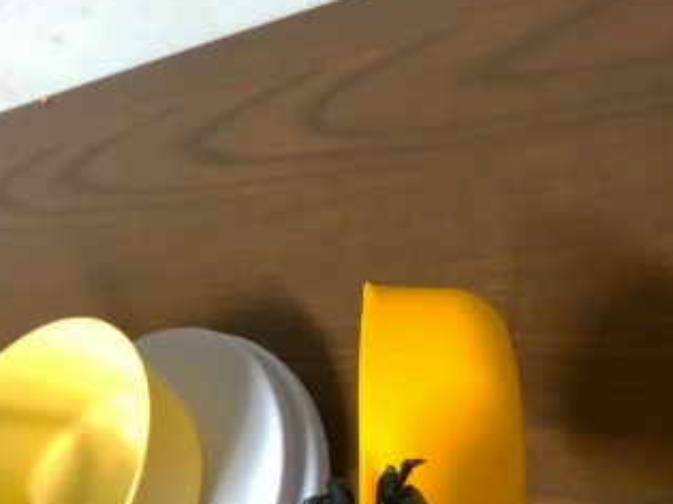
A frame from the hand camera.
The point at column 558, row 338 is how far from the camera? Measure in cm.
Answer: It's about 26.4 cm away.
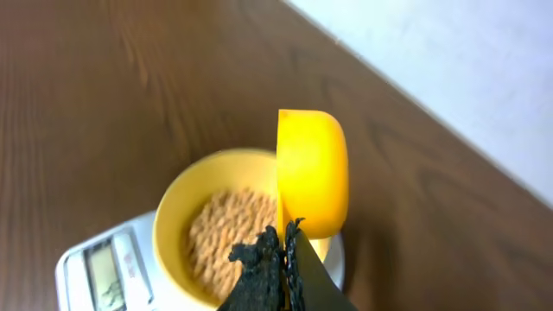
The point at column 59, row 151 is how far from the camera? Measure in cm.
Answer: It's about 31.0 cm away.
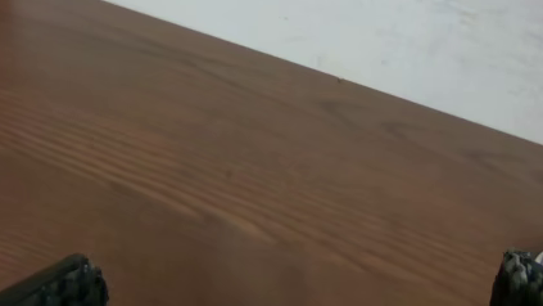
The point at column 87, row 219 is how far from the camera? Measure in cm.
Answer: It's about 30.4 cm away.
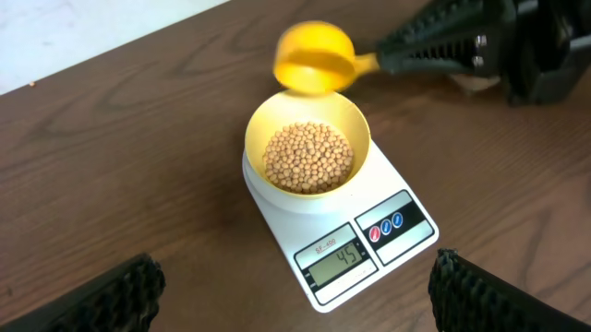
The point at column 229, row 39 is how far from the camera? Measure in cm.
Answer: It's about 46.9 cm away.
